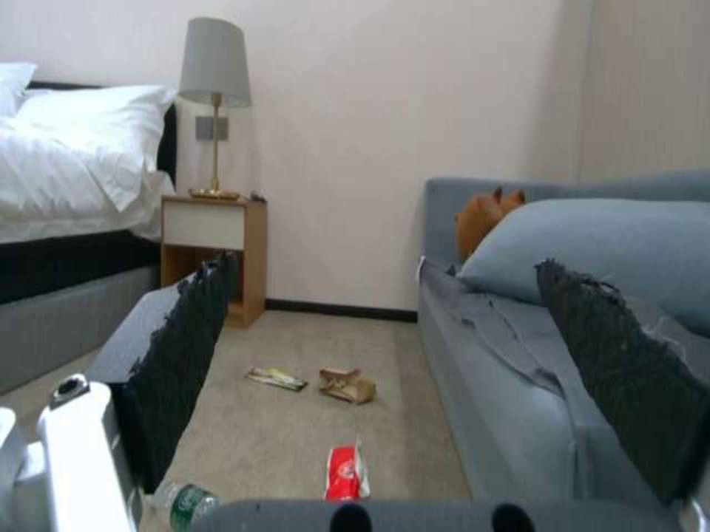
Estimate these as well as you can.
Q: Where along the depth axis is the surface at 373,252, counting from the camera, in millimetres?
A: Approx. 1937 millimetres
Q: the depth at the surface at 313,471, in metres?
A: Approx. 0.818 metres
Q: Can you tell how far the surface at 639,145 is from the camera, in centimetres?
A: Approx. 141.9 centimetres
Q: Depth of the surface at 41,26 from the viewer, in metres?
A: Approx. 1.902 metres
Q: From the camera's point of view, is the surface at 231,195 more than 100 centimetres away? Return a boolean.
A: True
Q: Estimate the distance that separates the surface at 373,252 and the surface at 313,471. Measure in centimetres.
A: Approx. 120.7 centimetres
